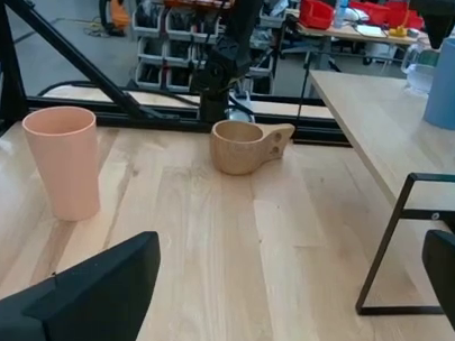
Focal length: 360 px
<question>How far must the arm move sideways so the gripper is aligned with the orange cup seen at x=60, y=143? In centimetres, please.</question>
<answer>22.4 cm left.</answer>
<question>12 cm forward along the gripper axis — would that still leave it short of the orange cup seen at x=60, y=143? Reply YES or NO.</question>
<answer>YES.</answer>
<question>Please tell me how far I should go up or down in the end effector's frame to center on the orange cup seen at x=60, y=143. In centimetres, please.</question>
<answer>4.1 cm down.</answer>
